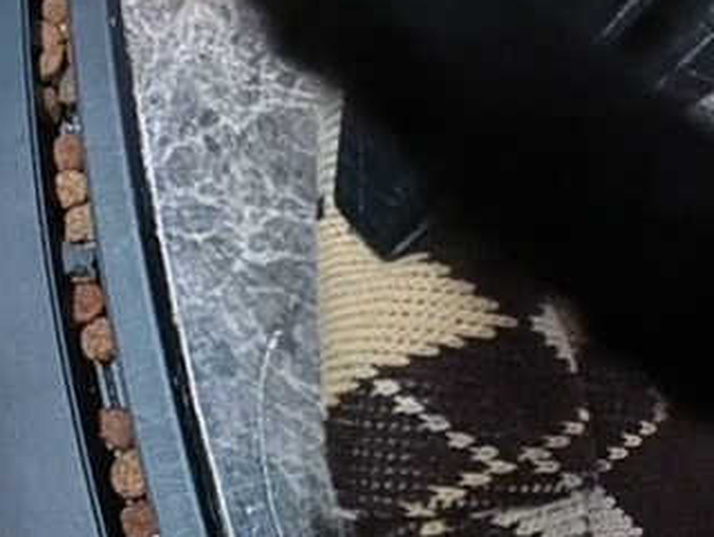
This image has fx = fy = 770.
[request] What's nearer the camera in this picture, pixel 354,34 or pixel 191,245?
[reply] pixel 354,34
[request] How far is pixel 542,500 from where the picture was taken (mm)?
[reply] approx. 91 millimetres
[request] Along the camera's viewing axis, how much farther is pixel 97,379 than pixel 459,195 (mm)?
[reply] approx. 35 millimetres
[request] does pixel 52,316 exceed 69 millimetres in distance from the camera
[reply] yes
